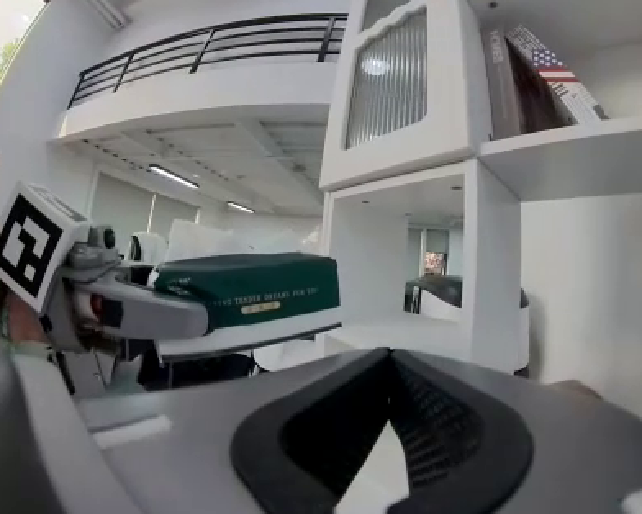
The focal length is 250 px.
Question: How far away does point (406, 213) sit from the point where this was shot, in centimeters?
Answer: Roughly 49.6cm from the viewpoint.

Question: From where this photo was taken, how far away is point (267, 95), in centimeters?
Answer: 193.2cm, roughly.

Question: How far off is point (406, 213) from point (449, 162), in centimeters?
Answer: Looks like 24.8cm.

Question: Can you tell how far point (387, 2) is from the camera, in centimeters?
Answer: 34.8cm or so.

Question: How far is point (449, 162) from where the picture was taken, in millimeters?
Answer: Somewhere near 250mm.

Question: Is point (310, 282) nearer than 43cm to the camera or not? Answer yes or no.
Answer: Yes.

